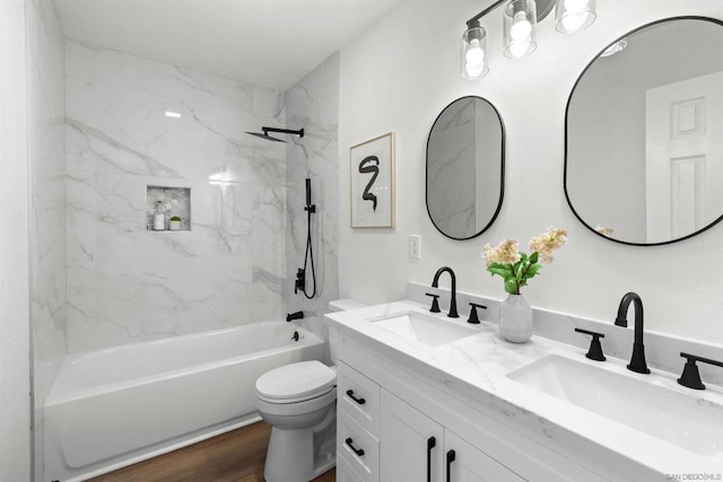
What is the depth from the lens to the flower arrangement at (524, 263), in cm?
109.7
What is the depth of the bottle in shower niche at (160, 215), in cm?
254.1
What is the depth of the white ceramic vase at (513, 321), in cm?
110.0
